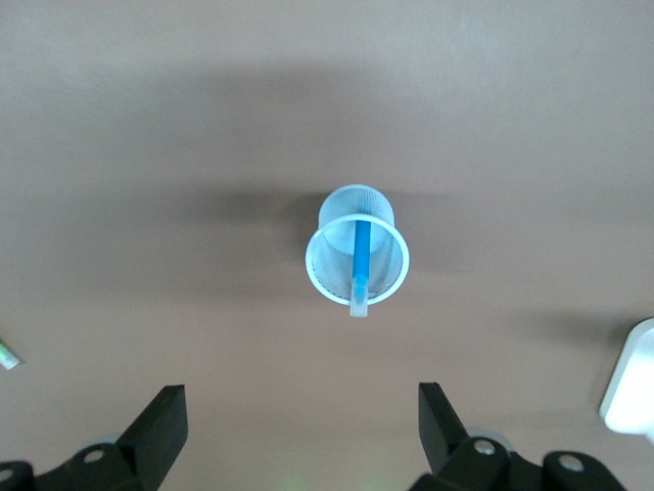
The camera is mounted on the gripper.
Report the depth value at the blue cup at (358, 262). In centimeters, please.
About 36.8 cm.
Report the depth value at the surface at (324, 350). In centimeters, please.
About 50.9 cm.
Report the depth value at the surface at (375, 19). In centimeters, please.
About 35.3 cm.
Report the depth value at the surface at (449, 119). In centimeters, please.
About 38.2 cm.
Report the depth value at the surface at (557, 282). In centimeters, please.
About 44.5 cm.
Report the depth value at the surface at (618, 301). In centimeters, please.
About 44.8 cm.
